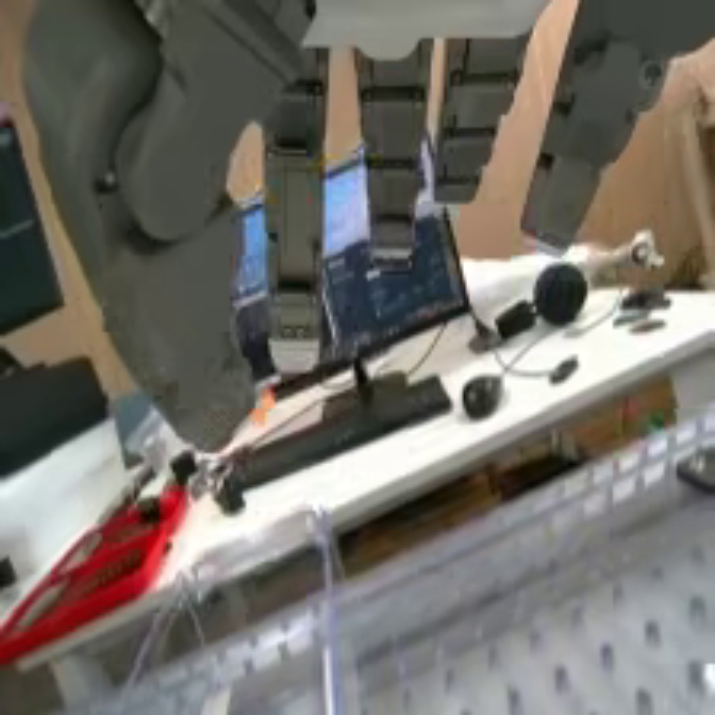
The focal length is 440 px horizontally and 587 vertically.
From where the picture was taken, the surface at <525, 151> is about 249.9 cm away.
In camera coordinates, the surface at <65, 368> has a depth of 103.1 cm.
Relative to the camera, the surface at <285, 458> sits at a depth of 79.5 cm.
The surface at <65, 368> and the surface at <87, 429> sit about 12.0 cm from each other.
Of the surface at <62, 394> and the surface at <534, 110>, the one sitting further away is the surface at <534, 110>.
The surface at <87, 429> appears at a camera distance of 104.7 cm.
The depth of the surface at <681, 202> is 274.1 cm.
